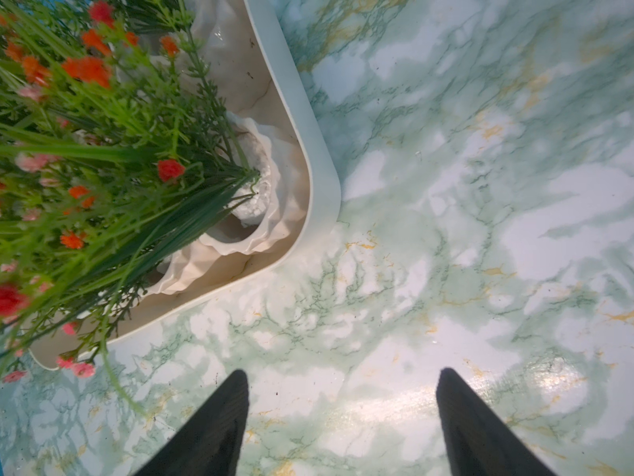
What is the depth value of pixel <460, 157>?

192 mm

Distance of pixel <157, 22> from the lens?

188 mm

Next: pixel <533, 77> or pixel <253, 365>, which is closer to the camera?

pixel <533, 77>

How far does the camera sit from pixel <246, 207>?

187 mm

Checking: how far is pixel <487, 347> from my camera right now?

189 mm

Can you tell how far pixel <165, 424> is from the camera?

323 mm

What is the direct line distance between pixel <165, 424> and pixel <253, 365>?

145 mm

